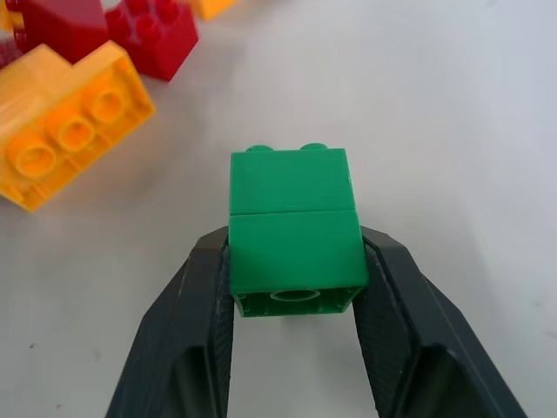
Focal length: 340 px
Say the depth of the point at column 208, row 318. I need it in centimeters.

6.0 centimeters.

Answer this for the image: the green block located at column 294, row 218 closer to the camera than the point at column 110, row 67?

Yes.

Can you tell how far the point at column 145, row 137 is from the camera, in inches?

5.6 inches.

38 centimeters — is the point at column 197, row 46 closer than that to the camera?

Yes.

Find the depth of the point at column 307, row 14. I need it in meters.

0.172 meters.

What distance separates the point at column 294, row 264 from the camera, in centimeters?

7.9 centimeters.

